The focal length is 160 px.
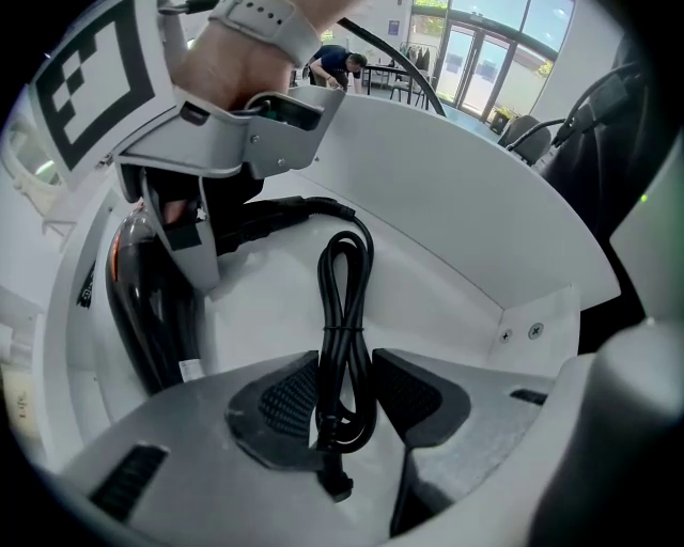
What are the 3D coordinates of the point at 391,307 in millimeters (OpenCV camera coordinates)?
(43, 32, 143)

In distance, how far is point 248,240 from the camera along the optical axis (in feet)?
0.45

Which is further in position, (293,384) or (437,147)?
(437,147)

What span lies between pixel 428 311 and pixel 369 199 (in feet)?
0.44

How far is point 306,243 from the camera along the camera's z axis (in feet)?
0.54

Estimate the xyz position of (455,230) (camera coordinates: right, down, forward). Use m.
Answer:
(0.104, -0.039, 0.131)

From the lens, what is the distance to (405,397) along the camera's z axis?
6.6 cm

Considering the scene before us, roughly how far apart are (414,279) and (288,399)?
0.470ft

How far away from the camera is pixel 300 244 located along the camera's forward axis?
0.536 feet

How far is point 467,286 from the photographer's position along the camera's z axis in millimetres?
151

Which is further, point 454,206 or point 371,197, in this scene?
point 371,197

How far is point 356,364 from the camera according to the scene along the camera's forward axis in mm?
96

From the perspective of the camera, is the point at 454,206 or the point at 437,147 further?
the point at 454,206

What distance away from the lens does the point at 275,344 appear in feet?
0.40

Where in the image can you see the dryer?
(139,288)

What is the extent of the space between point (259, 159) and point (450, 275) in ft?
0.64

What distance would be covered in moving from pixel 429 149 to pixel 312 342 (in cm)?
18.1

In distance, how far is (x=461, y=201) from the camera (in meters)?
0.11
